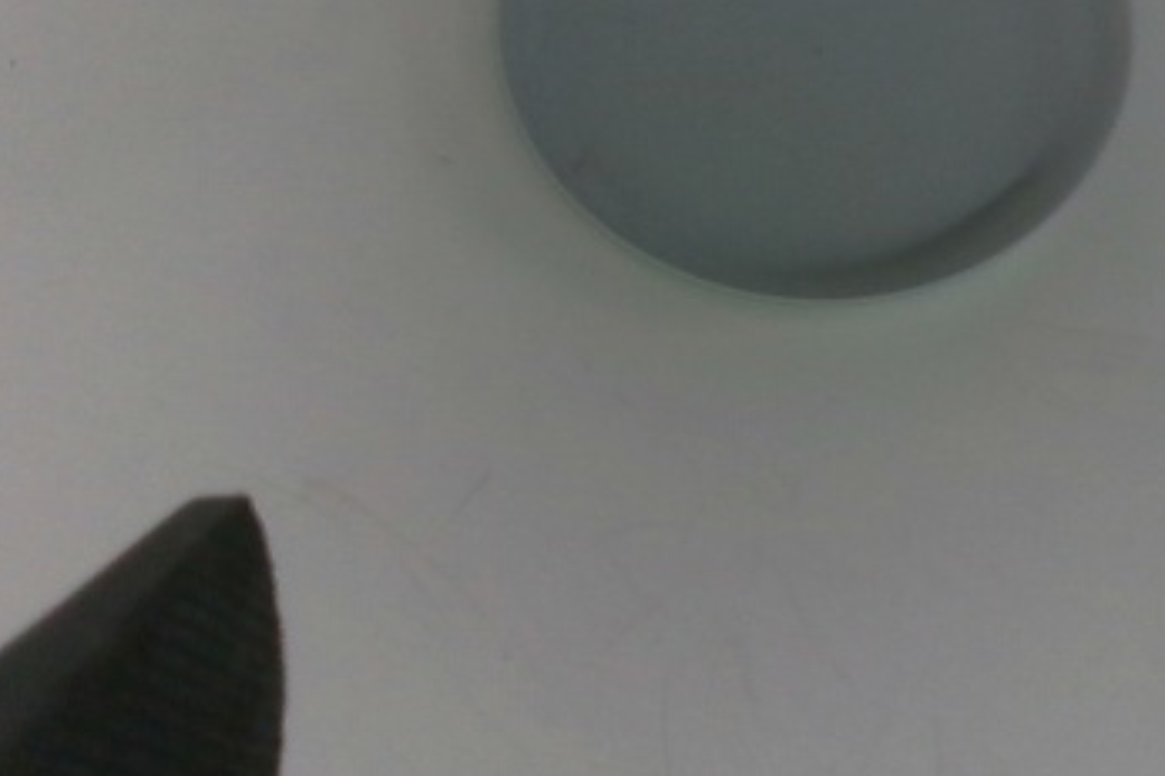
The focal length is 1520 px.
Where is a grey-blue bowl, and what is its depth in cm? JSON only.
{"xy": [814, 28], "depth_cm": 47.9}
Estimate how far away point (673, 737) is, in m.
0.39
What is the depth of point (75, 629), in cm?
9.5
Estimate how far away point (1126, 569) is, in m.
0.41
